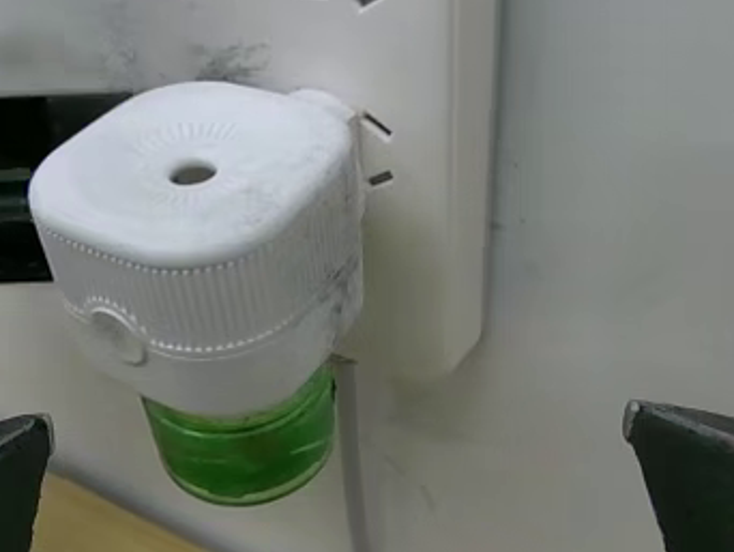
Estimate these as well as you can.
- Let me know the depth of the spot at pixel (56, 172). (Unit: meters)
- Approximately 0.153m.
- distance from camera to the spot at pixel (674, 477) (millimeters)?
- 98mm.
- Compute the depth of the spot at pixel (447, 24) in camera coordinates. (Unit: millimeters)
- Depth: 178mm.
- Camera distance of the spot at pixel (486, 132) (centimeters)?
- It's 20.0cm away.
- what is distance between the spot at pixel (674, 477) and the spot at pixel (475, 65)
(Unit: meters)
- They're about 0.113m apart.
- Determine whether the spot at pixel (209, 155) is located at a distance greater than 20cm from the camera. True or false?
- False.
